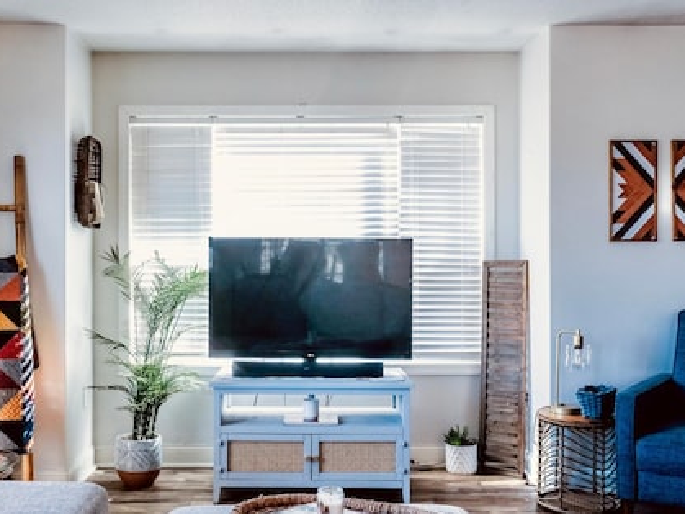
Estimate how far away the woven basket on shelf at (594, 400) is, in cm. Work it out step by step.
Edge pixels: (576, 396), (615, 396)
True span ≈ 19.7 cm
Span in pixels = 615 − 576 = 39 px
Focal length ≈ 810 px
Distance = focal length × true span ÷ span in pixels = 810 × 19.7 ÷ 39 = 409.2 cm
